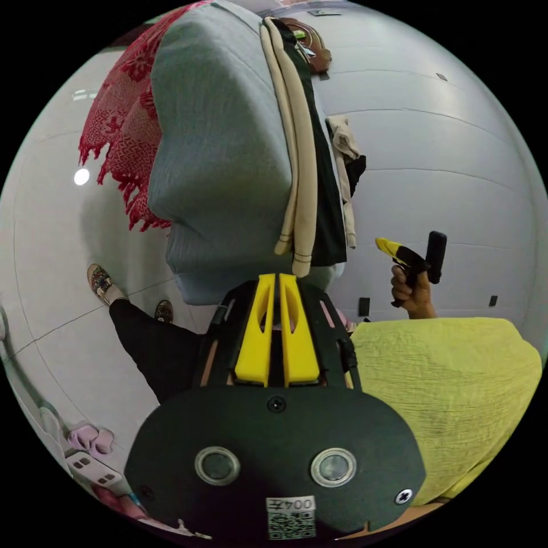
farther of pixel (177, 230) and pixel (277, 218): pixel (177, 230)
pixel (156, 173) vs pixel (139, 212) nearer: pixel (156, 173)
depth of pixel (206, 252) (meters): 0.29
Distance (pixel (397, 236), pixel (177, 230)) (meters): 1.37
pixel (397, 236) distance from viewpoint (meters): 1.02
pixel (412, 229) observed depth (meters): 0.95
